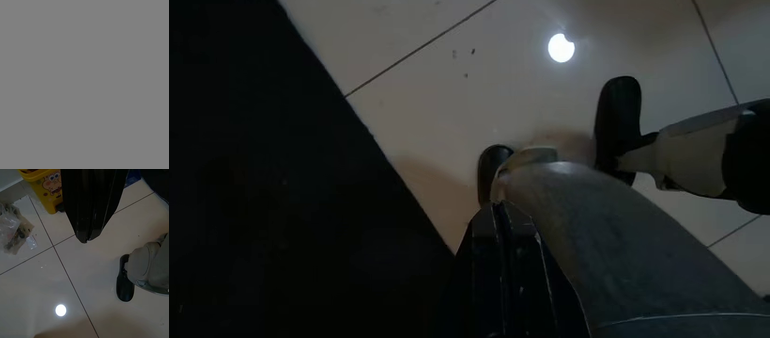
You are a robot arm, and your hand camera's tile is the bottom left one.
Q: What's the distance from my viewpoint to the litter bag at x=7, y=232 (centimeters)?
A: about 61.3cm
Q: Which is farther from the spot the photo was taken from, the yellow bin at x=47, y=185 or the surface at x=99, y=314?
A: the surface at x=99, y=314
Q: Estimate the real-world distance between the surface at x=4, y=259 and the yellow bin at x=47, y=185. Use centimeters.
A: about 39.2cm
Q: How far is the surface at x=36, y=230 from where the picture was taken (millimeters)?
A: about 657mm
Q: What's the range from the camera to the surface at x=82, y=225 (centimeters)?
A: about 8.1cm
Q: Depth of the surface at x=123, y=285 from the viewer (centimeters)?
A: about 58.8cm
